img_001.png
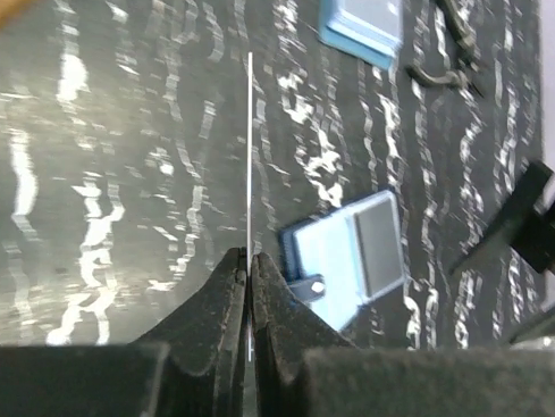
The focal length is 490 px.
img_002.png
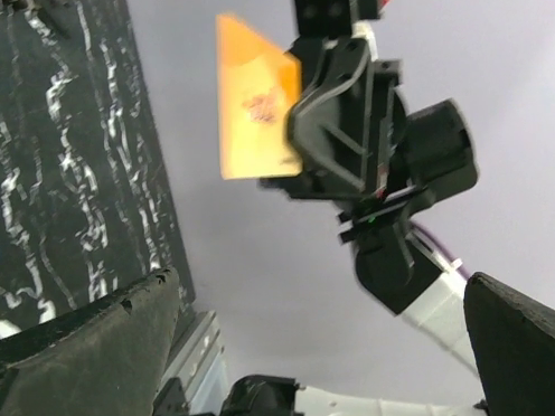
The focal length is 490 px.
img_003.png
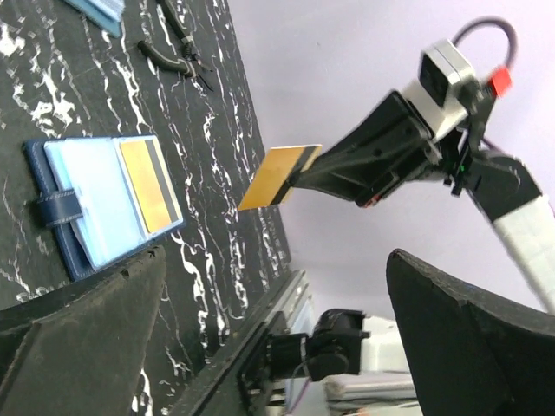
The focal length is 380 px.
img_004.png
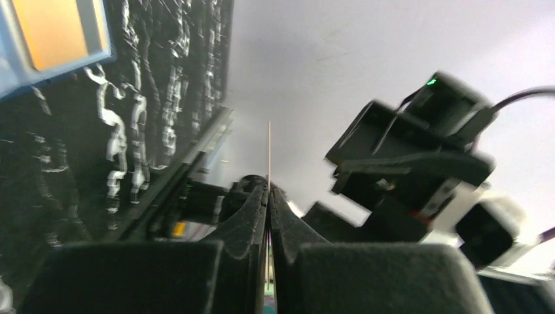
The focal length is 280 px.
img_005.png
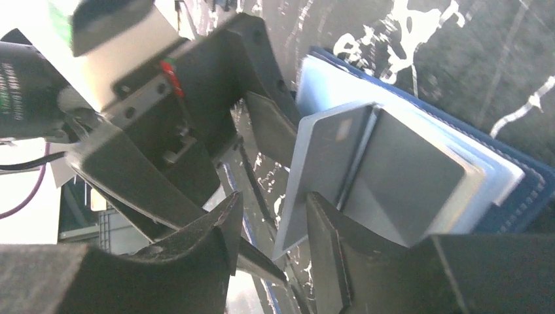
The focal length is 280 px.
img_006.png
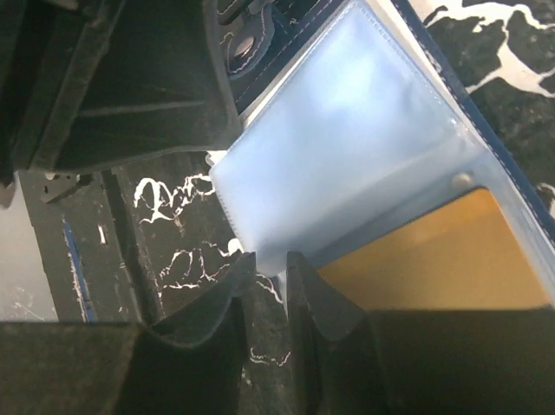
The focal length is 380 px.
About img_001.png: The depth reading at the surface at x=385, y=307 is 51.4 cm.
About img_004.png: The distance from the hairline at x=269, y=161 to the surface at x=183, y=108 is 35.3 cm.
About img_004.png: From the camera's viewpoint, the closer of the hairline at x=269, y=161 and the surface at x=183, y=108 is the surface at x=183, y=108.
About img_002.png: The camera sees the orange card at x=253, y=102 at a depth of 18.7 cm.
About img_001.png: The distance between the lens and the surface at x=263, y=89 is 38.9 cm.
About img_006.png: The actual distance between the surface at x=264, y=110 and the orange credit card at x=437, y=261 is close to 8.4 cm.
